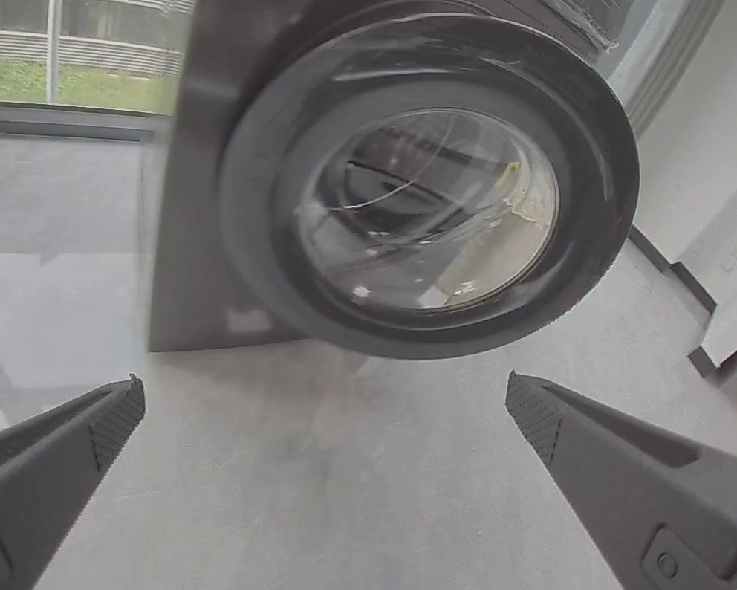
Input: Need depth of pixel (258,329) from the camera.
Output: About 0.706 meters
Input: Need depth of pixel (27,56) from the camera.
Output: About 0.629 meters
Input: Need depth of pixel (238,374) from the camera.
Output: About 0.716 meters
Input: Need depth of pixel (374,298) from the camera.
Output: About 0.550 meters
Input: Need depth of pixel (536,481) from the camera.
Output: About 0.873 meters
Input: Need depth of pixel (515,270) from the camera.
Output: About 0.501 meters
